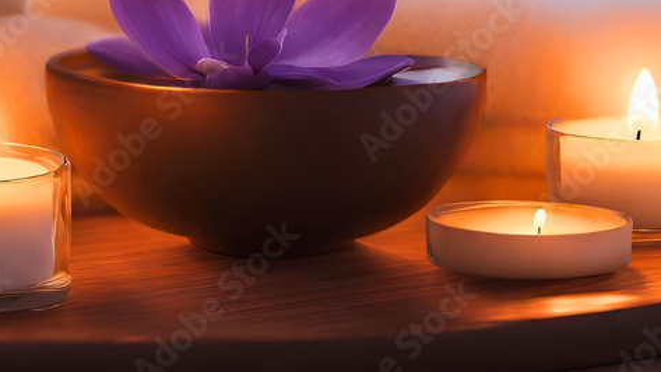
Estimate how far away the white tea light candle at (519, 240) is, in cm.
92.8
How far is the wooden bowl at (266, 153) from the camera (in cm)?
92.9
